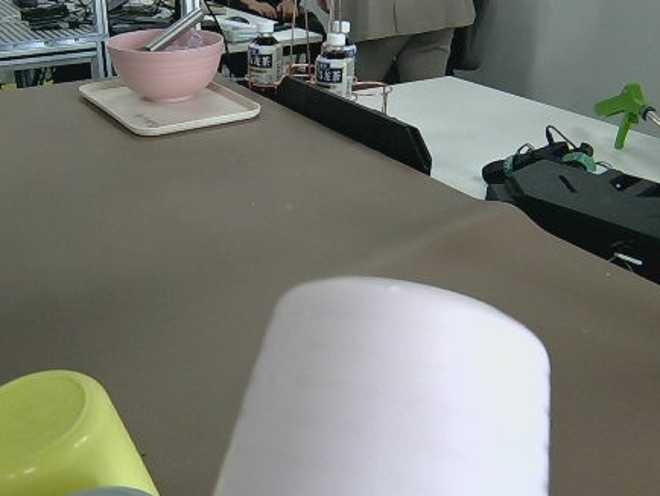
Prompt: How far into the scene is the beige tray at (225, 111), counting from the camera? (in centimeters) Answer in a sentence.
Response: The distance between the lens and the beige tray at (225, 111) is 111.0 centimeters.

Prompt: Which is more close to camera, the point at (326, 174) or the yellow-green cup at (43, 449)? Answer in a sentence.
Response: Between the point at (326, 174) and the yellow-green cup at (43, 449), the one more in the foreground is the yellow-green cup at (43, 449).

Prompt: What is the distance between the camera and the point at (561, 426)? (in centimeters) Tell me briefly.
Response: The depth of the point at (561, 426) is 49.6 centimeters.

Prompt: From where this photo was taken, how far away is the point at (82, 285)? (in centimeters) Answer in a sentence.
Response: Relative to the camera, the point at (82, 285) sits at a depth of 63.7 centimeters.

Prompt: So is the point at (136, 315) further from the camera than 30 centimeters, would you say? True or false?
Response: true

